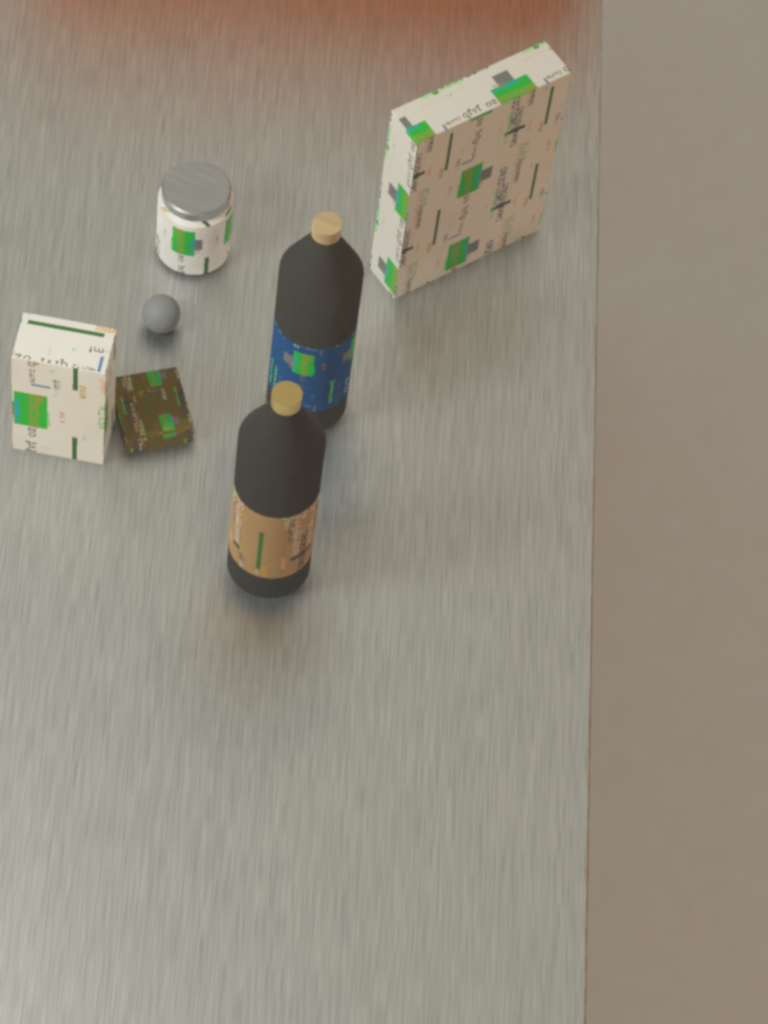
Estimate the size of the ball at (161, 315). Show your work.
True size ≈ 4.1 cm
Endpoints: (161, 294), (161, 332)
Apparent size = 332 - 294 = 38 px
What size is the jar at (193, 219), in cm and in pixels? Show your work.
True size ≈ 12.6 cm
Endpoints: (191, 273), (197, 161)
Apparent size = sqrt((197 - 191)^2 + (273 - 161)^2) = 112 px
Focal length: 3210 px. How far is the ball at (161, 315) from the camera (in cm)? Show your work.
Depth = focal length * true size / apparent size = 3210 * 4.1 / 38 = 346.3 cm
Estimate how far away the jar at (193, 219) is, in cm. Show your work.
Depth = focal length * true size / apparent size = 3210 * 12.6 / 112 = 361.1 cm
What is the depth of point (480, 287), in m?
3.592
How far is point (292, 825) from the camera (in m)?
3.206
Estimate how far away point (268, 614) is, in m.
3.337
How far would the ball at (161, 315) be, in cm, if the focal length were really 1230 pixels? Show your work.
Depth = focal length * true size / apparent size = 1230 * 4.1 / 38 = 132.7 cm
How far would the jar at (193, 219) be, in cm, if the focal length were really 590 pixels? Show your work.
Depth = focal length * true size / apparent size = 590 * 12.6 / 112 = 66.4 cm
